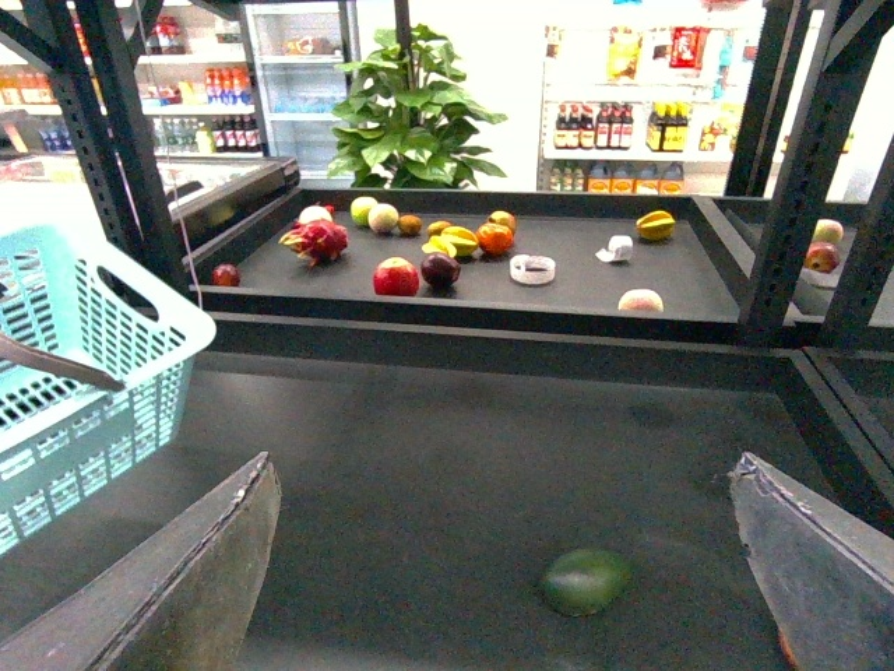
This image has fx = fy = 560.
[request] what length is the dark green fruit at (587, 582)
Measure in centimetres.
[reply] 9 cm.
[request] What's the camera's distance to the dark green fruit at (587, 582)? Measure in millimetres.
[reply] 530 mm.
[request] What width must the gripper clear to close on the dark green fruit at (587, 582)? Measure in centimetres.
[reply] 6 cm.
